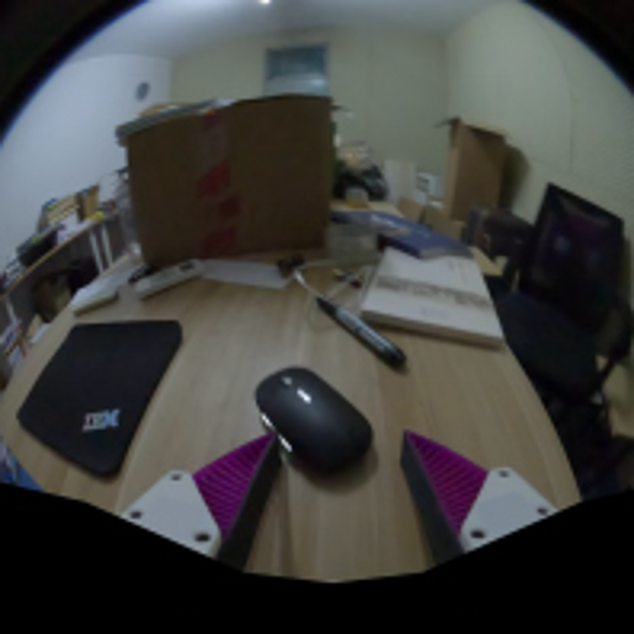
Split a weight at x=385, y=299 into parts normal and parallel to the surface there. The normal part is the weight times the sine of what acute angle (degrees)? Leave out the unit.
88

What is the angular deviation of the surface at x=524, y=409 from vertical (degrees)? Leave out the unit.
90

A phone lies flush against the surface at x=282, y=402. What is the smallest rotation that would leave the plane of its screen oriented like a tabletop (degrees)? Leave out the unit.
23

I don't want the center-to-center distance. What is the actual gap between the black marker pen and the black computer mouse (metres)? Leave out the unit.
0.078

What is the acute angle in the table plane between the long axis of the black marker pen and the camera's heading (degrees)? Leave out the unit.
32

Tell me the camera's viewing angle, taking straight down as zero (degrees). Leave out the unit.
56

